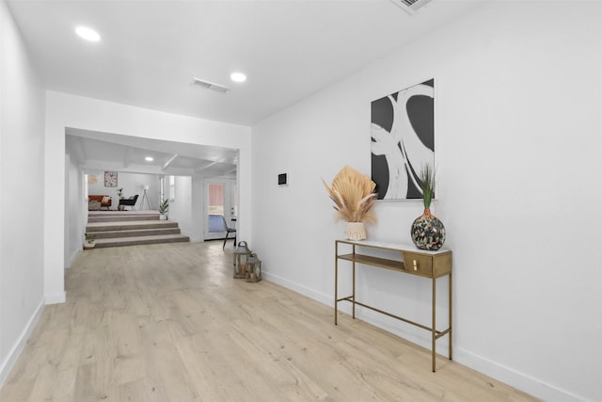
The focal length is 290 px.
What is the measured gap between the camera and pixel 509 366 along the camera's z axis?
1.83 m

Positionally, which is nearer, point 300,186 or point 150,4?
point 150,4

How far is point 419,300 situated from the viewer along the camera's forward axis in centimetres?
235

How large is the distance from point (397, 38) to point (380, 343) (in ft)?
8.33

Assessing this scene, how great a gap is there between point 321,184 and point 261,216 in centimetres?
155

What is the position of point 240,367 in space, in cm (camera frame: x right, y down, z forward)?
(-43, 117, 202)

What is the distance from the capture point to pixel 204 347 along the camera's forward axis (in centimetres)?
229

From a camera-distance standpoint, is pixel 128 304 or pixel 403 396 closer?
pixel 403 396

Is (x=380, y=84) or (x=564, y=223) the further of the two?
(x=380, y=84)

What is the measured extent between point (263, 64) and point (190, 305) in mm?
2726

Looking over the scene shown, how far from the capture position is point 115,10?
2025 millimetres

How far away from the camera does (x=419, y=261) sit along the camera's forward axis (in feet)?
6.71

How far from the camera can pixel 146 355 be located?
7.12ft

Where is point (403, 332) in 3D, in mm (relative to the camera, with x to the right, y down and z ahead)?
(883, 1129, 2459)

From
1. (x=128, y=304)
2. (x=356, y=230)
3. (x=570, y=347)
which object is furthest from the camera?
(x=128, y=304)

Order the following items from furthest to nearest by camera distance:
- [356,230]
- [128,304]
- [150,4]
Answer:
[128,304] → [356,230] → [150,4]

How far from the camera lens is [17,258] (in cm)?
220

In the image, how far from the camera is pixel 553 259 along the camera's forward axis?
5.45 ft

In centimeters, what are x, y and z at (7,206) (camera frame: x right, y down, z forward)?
(-198, 4, 193)

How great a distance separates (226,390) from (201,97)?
3.16 m

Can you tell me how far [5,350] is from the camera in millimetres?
1898

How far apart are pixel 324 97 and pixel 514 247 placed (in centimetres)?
245

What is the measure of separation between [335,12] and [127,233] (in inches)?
357
